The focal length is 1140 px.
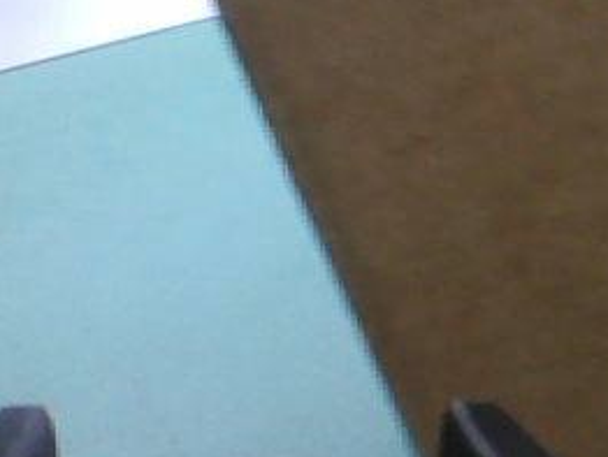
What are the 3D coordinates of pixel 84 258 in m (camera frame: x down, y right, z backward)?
(0.015, -0.107, -0.554)

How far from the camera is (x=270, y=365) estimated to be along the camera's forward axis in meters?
0.54

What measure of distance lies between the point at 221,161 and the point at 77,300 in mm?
115

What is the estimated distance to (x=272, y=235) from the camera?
1.904 feet

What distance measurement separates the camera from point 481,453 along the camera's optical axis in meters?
0.10

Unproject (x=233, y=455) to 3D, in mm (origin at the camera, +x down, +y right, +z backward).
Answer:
(99, -31, -504)

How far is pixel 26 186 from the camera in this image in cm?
57.5

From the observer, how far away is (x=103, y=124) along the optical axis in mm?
608

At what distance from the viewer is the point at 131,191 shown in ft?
1.91

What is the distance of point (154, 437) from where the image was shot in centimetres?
50.4

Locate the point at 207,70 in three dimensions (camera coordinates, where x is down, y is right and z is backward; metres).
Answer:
(-0.090, -0.054, -0.643)

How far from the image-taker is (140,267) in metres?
0.56

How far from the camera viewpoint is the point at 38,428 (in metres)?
0.11
